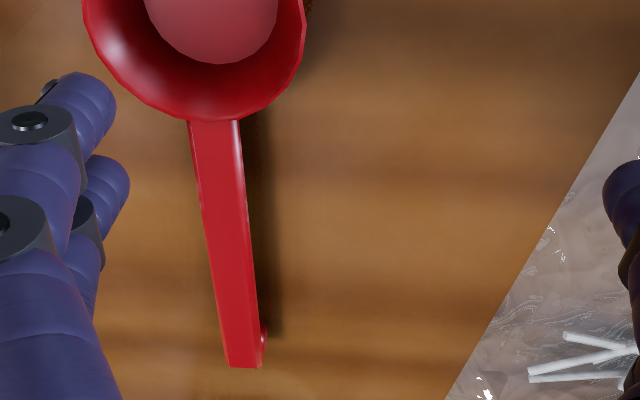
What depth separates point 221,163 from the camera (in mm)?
162

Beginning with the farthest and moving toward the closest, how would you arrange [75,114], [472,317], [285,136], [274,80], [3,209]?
[472,317]
[285,136]
[274,80]
[75,114]
[3,209]

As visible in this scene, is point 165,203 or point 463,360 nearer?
point 165,203

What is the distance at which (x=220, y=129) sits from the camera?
6.13 inches

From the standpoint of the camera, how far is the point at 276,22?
0.502ft

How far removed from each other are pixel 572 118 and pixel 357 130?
0.206 ft

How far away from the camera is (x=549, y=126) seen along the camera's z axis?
0.169 m

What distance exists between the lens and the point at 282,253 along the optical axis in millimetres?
206

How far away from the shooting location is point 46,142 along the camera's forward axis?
73mm

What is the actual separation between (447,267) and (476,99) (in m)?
0.066

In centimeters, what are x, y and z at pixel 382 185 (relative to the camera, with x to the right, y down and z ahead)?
(2.0, -0.5, 18.5)

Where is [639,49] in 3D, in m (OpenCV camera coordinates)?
(0.086, -0.040, 0.154)

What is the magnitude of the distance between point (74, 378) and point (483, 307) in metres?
0.191

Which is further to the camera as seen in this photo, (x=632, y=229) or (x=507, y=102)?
(x=507, y=102)

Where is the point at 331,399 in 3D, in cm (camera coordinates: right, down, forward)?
(0.5, 8.9, 25.6)

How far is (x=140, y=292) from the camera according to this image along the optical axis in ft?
0.730

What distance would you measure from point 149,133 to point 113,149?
14 mm

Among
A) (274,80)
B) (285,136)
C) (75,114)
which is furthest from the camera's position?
(285,136)

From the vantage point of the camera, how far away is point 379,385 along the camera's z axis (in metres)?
0.248

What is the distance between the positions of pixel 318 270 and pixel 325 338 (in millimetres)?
38

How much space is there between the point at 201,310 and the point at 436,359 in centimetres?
9.8

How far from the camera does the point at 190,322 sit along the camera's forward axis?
231 millimetres

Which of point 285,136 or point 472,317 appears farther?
point 472,317
